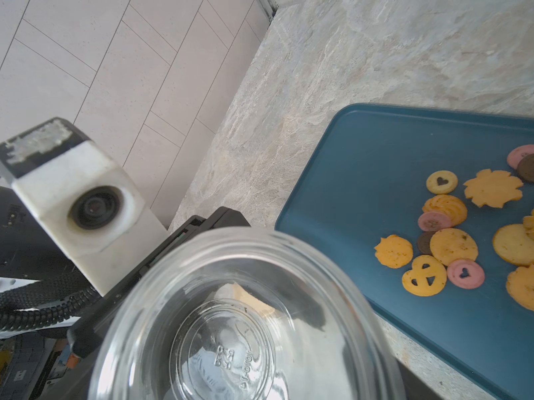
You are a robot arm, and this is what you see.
What's the horizontal offset of the cookies from the tool tip in this view?
A) right 25.4 cm B) left 25.4 cm
Answer: A)
What about the blue tray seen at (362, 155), within 53 cm of the jaw tips?
A) No B) Yes
Answer: B)
fingertips to the cookies, forward component along the gripper's pointing direction only?
A) 16.1 cm B) 26.8 cm
Answer: A)
